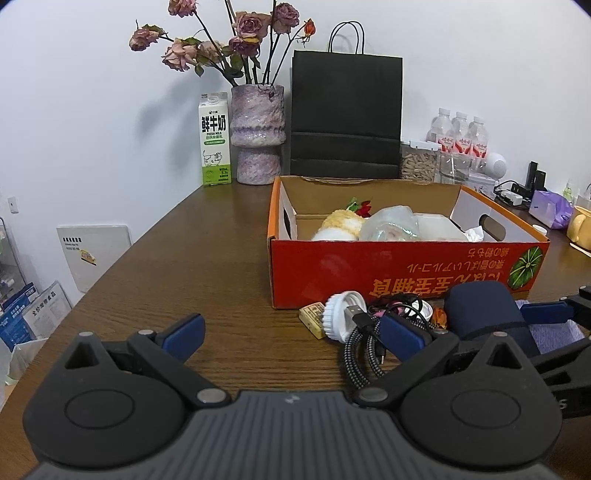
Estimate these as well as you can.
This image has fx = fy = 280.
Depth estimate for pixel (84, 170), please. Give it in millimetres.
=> It's roughly 740 mm from the lens.
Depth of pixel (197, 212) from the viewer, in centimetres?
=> Around 48.0 cm.
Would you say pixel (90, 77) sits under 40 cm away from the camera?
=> No.
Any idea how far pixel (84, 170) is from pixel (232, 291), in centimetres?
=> It comes to 88.0 cm.
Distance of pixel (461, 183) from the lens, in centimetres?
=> Pixel (461, 183) sits about 58.0 cm away.
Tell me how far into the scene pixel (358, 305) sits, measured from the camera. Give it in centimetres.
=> 21.4 cm or so.
